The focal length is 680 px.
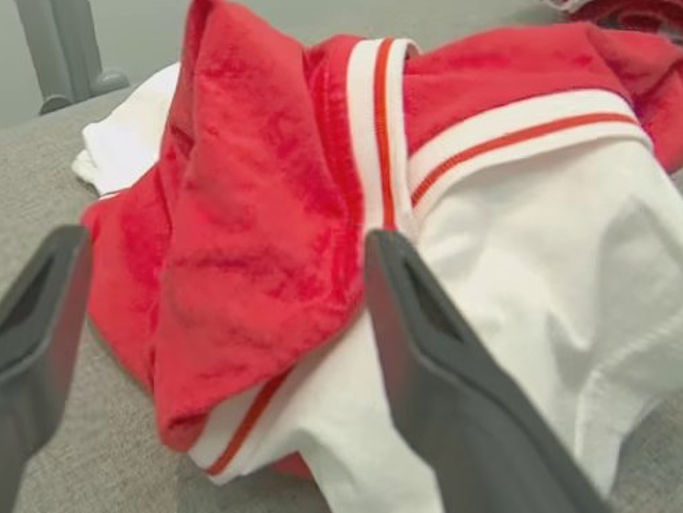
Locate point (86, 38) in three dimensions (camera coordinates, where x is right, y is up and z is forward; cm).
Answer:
(-25.9, 22.6, 65.0)

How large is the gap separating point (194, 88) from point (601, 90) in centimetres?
10.3

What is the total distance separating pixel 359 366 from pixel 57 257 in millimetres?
83

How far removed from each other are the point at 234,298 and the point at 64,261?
0.071m

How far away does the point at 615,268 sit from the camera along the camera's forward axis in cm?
16.7

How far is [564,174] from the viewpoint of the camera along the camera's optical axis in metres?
0.172

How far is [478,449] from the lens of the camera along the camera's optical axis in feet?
0.261

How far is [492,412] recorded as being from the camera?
83 millimetres

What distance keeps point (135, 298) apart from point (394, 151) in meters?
0.098

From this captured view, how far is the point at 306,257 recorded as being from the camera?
0.164 metres

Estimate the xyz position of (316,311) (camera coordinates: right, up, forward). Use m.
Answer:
(-0.006, -0.012, 0.157)

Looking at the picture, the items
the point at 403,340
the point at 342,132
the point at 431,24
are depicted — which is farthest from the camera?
the point at 431,24

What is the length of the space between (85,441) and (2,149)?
0.212 meters

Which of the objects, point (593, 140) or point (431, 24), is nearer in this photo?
point (593, 140)

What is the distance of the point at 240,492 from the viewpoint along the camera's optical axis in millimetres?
189

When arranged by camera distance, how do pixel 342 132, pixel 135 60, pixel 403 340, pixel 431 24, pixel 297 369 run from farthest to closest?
pixel 135 60 → pixel 431 24 → pixel 342 132 → pixel 297 369 → pixel 403 340

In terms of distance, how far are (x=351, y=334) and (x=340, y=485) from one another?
0.108ft

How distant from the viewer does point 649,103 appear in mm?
234

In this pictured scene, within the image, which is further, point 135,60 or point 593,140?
point 135,60

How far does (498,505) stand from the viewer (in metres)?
0.075

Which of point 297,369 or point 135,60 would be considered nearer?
point 297,369

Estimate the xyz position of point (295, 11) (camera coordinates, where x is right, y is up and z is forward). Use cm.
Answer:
(-5.3, 29.2, 79.5)

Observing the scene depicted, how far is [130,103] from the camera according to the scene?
304mm
